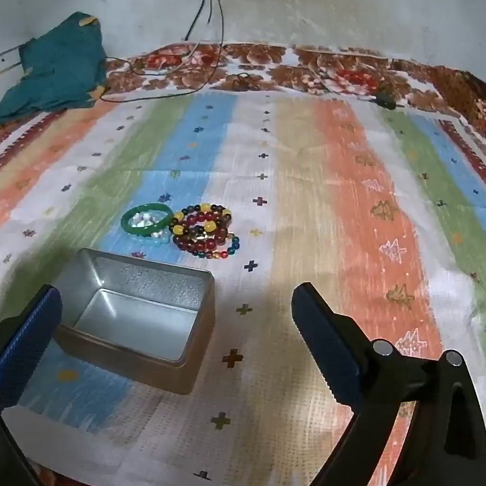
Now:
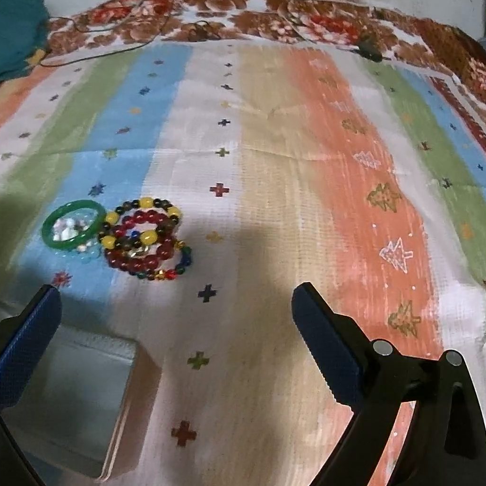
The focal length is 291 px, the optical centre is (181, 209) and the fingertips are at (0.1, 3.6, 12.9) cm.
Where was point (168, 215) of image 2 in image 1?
[223, 214]
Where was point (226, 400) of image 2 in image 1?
[265, 336]
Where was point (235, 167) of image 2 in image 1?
[272, 187]
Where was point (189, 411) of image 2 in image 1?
[237, 343]
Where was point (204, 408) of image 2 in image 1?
[248, 341]
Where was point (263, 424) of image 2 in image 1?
[292, 355]
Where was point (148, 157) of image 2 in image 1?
[205, 178]
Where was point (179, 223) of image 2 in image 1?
[230, 220]
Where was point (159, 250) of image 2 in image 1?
[216, 236]
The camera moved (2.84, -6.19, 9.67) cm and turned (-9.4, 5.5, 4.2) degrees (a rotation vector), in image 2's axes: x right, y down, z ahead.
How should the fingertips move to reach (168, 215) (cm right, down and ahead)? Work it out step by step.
Same point in image 1: (223, 214)
Lens distortion: small
With the camera's turn undone = (223, 214) rotated by (9.4, -5.5, -4.2) degrees = (194, 164)
Parallax in y = 164 − 215 = -51 px
Pixels from centre = 164 − 209 = -45 px
Depth = (focal length × move down − pixels from centre × move ahead) / parallax = (291 × (-6.19) − (-45) × 9.67) / (-51) = (-1801.29 − (-435.15)) / (-51) = -1366.14 / (-51) = 26.8 cm
Right of the camera = (x − centre x) × depth / focal length = (168 − 181) × 26.8 / 291 = -1.2 cm
Down from the camera = (y − centre y) × depth / focal length = (215 − 209) × 26.8 / 291 = 0.6 cm
Offset = (right, down, depth) − fingertips = (-1.2, 0.6, 26.8) − (0.1, 3.6, 12.9) = (-1.3, -3.0, 13.9) cm
Between the fingers? no
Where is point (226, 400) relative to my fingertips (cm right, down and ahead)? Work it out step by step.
Same point in image 1: (265, 336)
Lens distortion: too large to triangulate
Estimated depth ≈ 17.0 cm
Right of the camera ≈ 3.1 cm
Down from the camera ≈ 13.3 cm
Offset = (right, down, depth) − fingertips = (3.1, 13.3, 17.0) − (0.1, 3.6, 12.9) = (3.0, 9.7, 4.1) cm
Between the fingers? no
